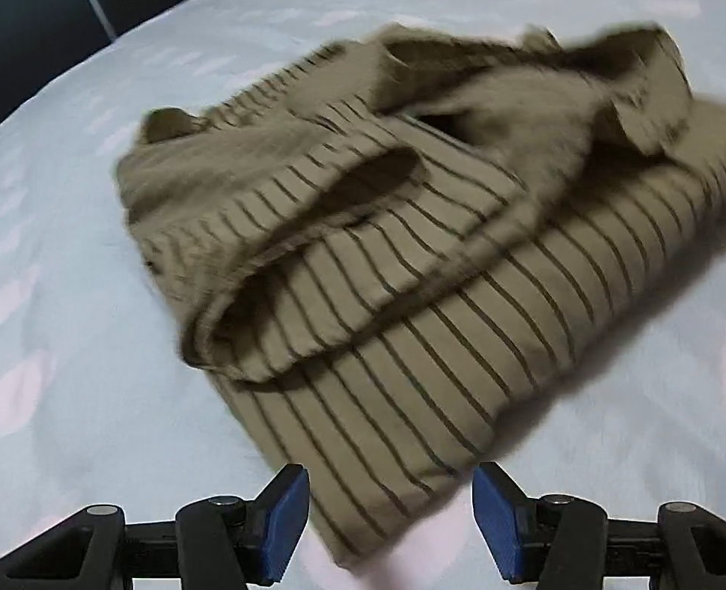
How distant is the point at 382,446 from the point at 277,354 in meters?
0.054

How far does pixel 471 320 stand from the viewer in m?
0.186

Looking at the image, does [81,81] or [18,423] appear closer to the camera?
[18,423]

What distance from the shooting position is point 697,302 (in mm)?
208

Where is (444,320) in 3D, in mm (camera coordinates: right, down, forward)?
(28, 8, 190)

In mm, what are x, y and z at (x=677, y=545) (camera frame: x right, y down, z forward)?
(49, 39, 71)

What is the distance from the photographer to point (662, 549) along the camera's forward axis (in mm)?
75

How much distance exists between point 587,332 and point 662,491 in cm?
6.3

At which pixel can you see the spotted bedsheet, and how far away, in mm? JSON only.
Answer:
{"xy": [17, 293], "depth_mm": 412}

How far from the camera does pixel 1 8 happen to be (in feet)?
5.181

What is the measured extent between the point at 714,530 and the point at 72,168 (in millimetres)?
687

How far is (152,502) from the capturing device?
0.221 meters

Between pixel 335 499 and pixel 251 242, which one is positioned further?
pixel 251 242

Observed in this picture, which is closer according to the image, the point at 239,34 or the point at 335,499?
the point at 335,499

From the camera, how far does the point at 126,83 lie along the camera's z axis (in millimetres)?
812

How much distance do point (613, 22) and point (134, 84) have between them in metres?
0.687

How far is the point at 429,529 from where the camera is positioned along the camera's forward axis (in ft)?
0.588

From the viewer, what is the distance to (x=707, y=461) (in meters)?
0.164
